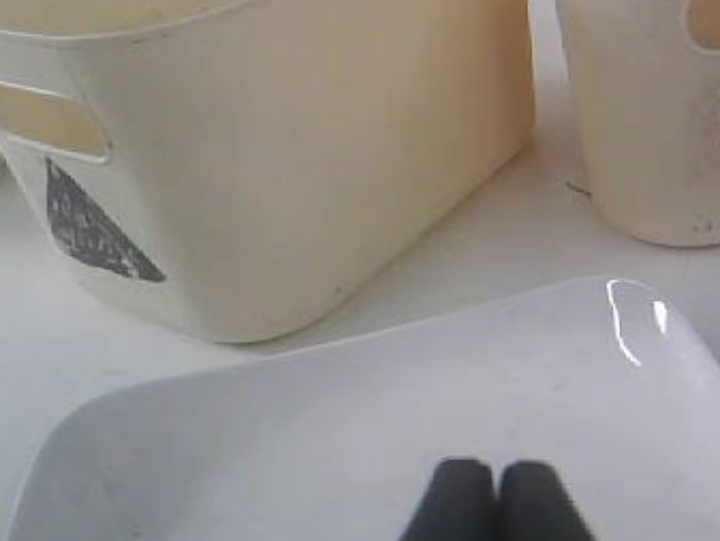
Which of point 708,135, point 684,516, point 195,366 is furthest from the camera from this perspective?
point 195,366

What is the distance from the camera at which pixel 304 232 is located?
0.436 metres

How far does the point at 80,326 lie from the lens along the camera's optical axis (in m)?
0.512

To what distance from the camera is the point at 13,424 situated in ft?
1.507

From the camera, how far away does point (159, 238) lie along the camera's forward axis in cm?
43.1

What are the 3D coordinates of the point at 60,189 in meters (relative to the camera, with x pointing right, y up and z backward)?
(-0.125, 0.034, -0.463)

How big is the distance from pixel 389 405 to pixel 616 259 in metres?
0.125

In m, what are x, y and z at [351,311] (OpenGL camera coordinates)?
(-0.004, -0.018, -0.469)

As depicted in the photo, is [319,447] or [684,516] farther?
[319,447]

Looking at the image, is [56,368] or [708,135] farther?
[56,368]

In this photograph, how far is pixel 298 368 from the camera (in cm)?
41.5

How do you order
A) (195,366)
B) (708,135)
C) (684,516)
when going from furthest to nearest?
(195,366), (708,135), (684,516)

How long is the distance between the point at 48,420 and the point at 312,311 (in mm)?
116

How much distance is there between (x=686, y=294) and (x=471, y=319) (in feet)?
0.298

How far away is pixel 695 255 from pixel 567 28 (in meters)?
0.116

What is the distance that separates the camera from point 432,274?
0.477 meters

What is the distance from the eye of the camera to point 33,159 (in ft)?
1.520

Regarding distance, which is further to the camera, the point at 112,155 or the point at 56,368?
the point at 56,368

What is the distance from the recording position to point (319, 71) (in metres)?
0.404

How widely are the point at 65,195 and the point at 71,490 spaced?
13.3 centimetres

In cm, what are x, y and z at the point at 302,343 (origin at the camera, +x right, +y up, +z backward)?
(-2.4, -3.1, -45.9)

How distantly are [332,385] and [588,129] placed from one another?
0.147 m

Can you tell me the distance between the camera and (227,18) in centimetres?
36.9
